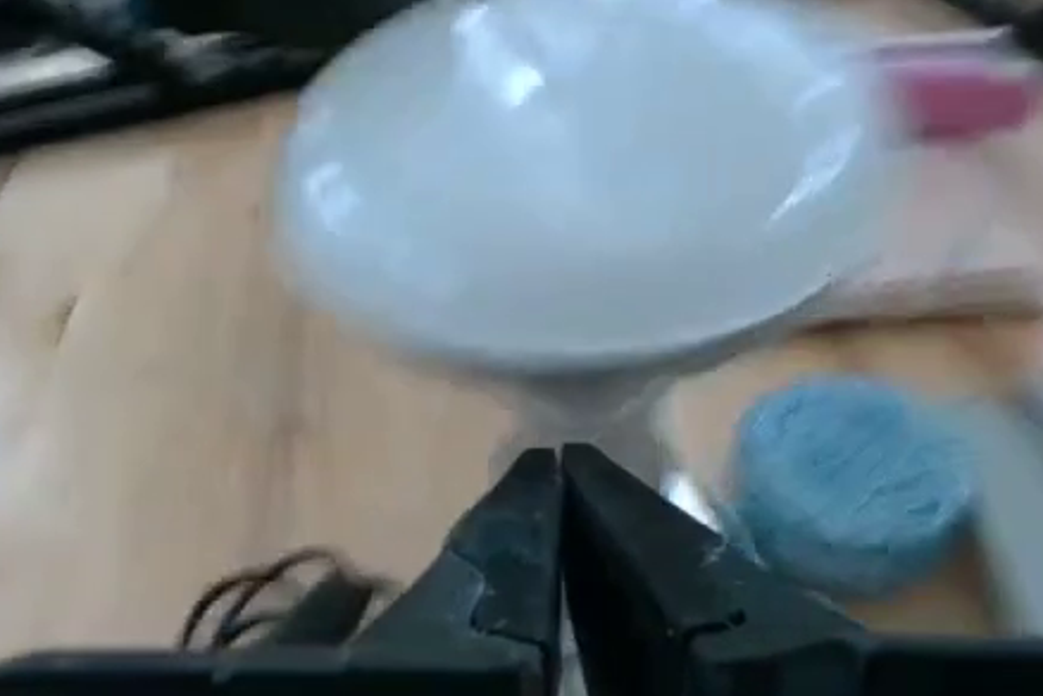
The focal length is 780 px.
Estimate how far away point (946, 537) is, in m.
0.199
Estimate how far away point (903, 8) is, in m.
0.484
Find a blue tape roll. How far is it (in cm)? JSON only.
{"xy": [856, 470], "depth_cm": 20.8}
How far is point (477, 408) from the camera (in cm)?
29.9
